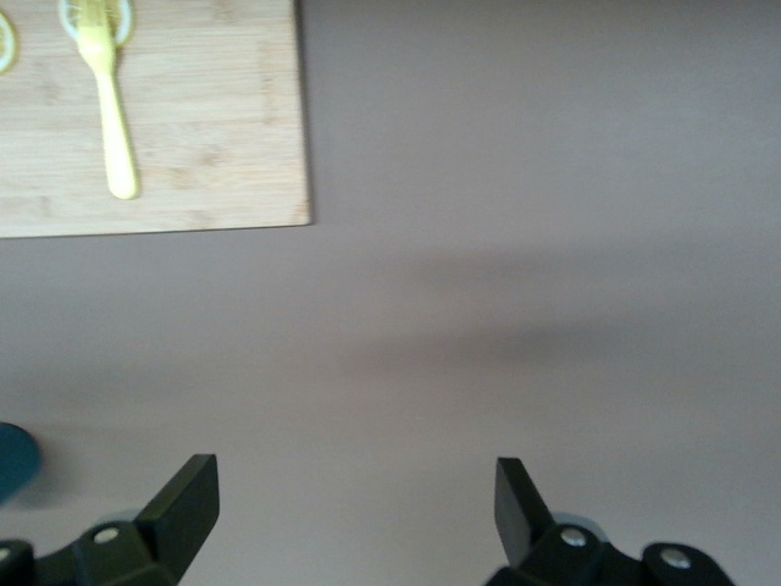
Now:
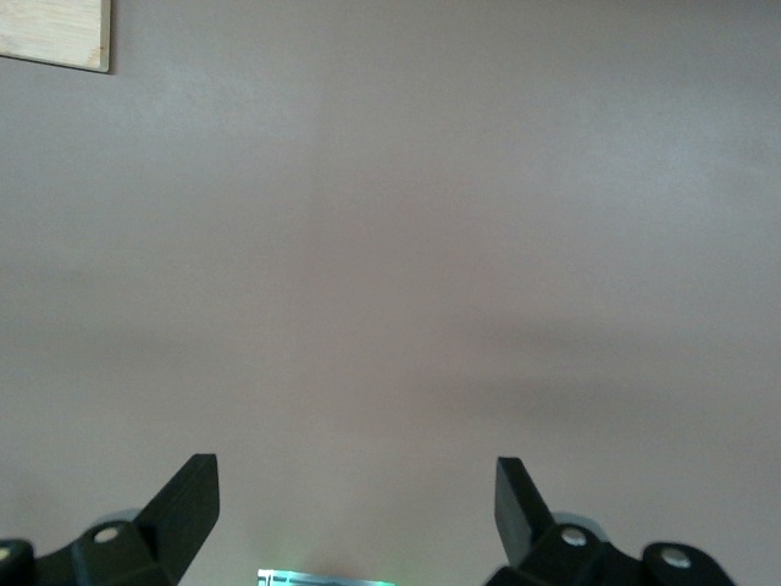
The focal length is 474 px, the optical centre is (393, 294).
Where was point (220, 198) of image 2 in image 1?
[456, 338]
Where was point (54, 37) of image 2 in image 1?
[252, 200]
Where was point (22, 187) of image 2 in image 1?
[230, 369]
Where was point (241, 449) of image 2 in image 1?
out of view
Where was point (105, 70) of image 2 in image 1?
[309, 221]
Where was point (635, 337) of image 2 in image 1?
out of view
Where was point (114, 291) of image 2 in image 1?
[344, 461]
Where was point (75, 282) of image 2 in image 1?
[299, 460]
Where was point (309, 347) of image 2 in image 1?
[573, 480]
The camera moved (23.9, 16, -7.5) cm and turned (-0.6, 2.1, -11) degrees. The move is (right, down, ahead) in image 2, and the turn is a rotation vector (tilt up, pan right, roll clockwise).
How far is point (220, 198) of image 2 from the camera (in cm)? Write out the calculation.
In image 1: (456, 338)
Lens distortion: small
Corrected for the turn = (456, 338) rotated by (0.6, -2.1, 11) degrees = (429, 342)
Parallax in x = 429 − 220 = 209 px
Pixels from centre = 429 − 393 = 36 px
Depth = (focal length × move right − pixels from centre × move ahead) / parallax = (474 × 23.9 − 36 × (-7.5)) / 209 = (11328.6 − (-270)) / 209 = 11598.6 / 209 = 55.5 cm
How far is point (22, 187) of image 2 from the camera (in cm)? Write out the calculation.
In image 1: (230, 369)
Lens distortion: small
Corrected for the turn = (230, 369) rotated by (0.6, -2.1, 11) degrees = (200, 330)
Parallax in x = 200 − 22 = 178 px
Pixels from centre = 200 − 393 = -193 px
Depth = (focal length × move right − pixels from centre × move ahead) / parallax = (474 × 23.9 − (-193) × (-7.5)) / 178 = (11328.6 − 1447.5) / 178 = 9881.1 / 178 = 55.5 cm
